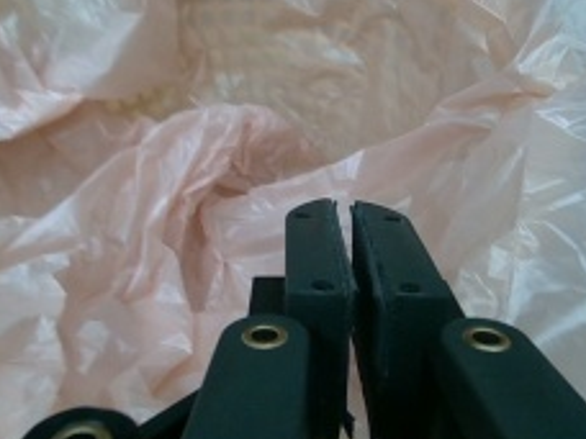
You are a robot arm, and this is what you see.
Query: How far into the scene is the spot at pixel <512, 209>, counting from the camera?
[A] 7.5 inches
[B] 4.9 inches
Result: B
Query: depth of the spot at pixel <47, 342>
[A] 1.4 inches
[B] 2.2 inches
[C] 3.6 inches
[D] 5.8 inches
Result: D
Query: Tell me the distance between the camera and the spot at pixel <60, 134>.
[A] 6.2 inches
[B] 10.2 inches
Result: B
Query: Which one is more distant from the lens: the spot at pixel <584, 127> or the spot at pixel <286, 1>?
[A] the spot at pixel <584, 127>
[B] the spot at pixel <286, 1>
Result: B
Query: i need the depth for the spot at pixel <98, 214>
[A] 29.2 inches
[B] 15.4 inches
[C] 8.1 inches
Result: C
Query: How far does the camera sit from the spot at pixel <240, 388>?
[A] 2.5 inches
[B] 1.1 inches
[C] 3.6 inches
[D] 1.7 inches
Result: A
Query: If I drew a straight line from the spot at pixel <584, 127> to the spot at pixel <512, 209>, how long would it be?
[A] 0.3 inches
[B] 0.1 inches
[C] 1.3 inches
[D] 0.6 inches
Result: C
